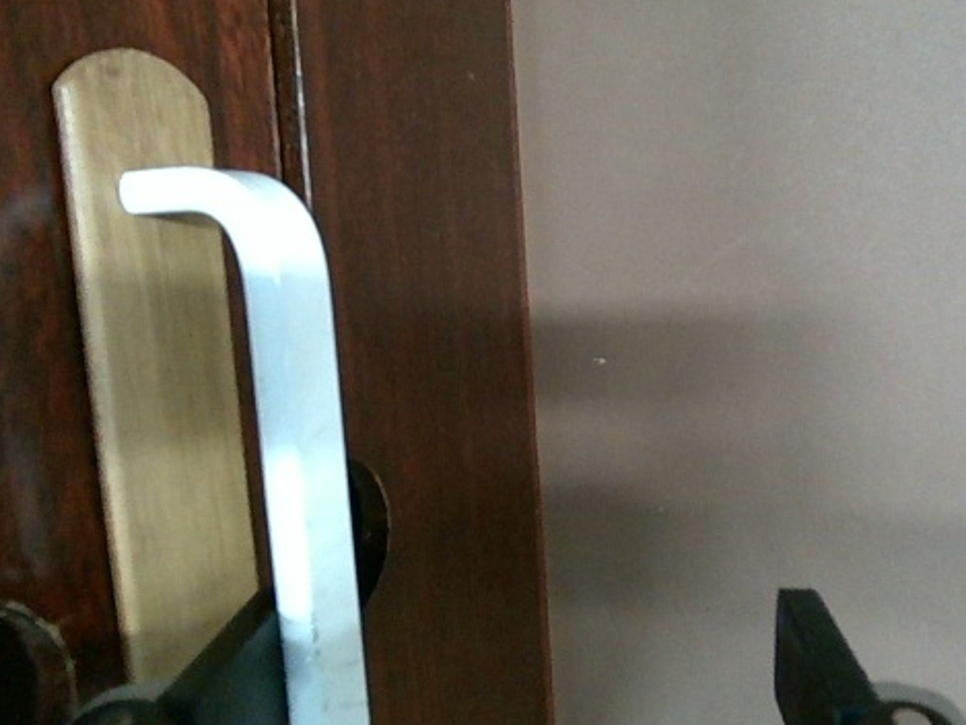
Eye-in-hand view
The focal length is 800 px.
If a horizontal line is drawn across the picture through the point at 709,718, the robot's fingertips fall above it.
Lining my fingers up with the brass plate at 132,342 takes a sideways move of 2.6 inches to the left.
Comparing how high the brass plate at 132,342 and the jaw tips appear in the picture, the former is higher.
